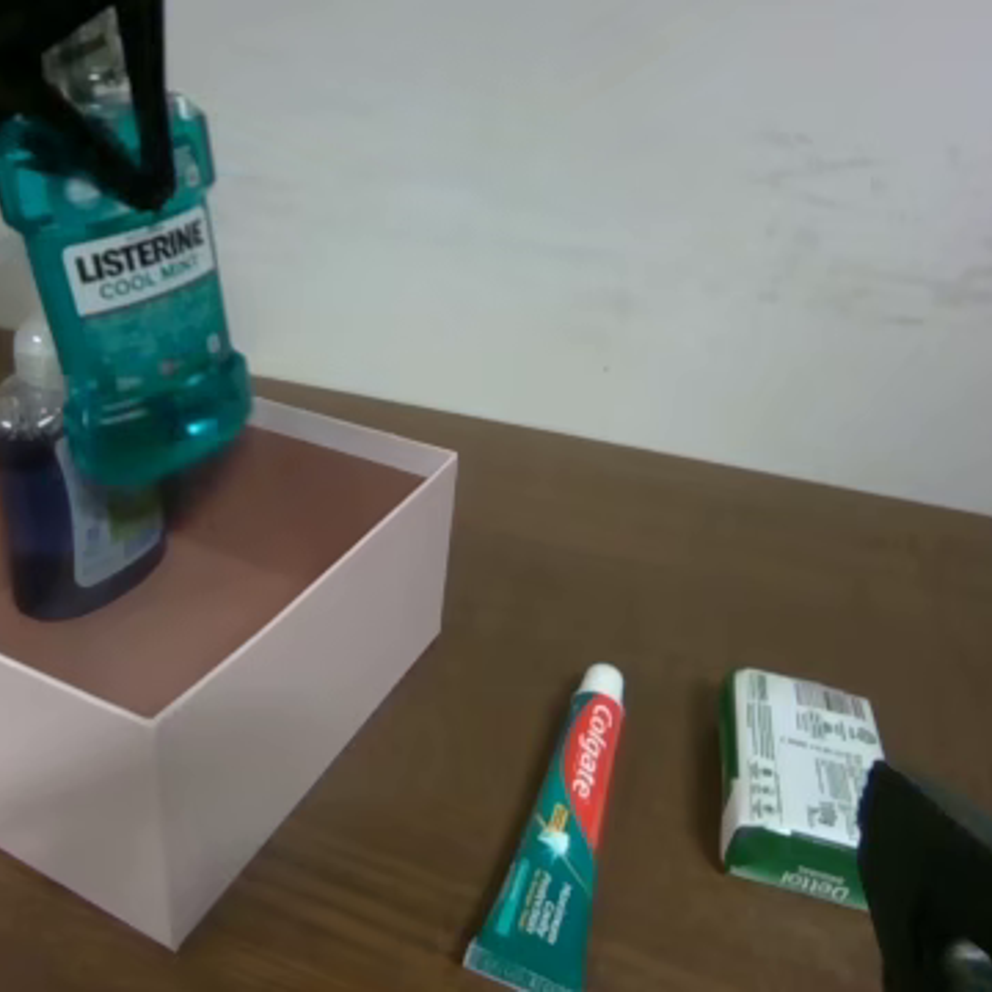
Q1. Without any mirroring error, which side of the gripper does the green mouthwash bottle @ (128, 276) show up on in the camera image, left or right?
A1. left

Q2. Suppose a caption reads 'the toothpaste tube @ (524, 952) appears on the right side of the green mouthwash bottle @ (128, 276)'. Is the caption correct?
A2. yes

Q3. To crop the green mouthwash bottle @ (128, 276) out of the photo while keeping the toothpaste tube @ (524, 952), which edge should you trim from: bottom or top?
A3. top

